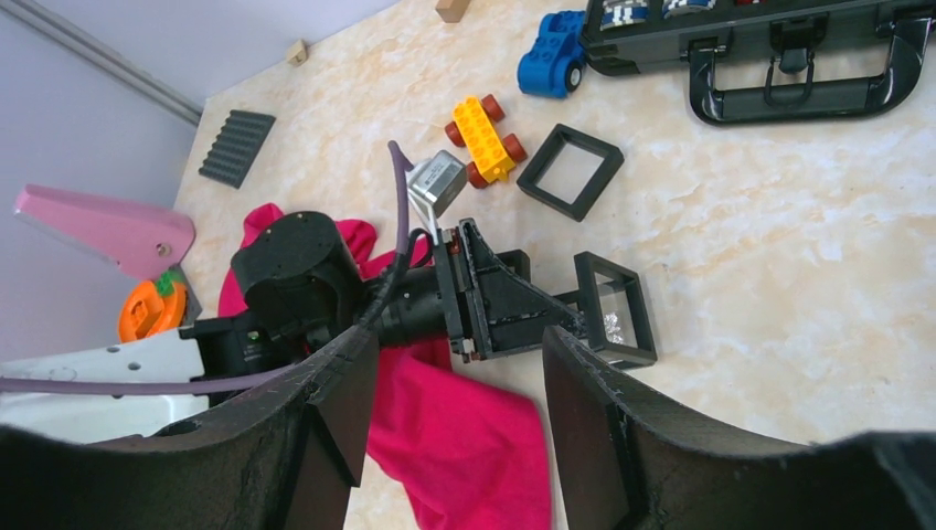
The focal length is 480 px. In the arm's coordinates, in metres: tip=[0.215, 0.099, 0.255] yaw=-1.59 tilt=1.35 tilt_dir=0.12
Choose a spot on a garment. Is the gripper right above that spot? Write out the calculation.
Garment: at (456, 441)
Where the gripper would land: (634, 424)
Offset right in the picture ~ -0.140 m
Offset up in the picture ~ -0.007 m
Picture right, in the arm's axes = (cos(yaw), sin(yaw)) = (cos(-1.59), sin(-1.59)) = (-0.019, -1.000)
Picture up, in the arm's axes = (-sin(yaw), cos(yaw)) = (1.000, -0.019)
Move = offset right * picture right + offset up * picture up = -0.140 * (-0.019, -1.000) + (-0.007) * (1.000, -0.019) = (-0.004, 0.140) m
Target = tip + move = (0.215, 0.099) + (-0.004, 0.140) = (0.211, 0.239) m
Distance to move = sqrt((-0.004)**2 + 0.140**2) = 0.140 m
Lined up (within 0.02 m)? 0.140 >= 0.02, so no
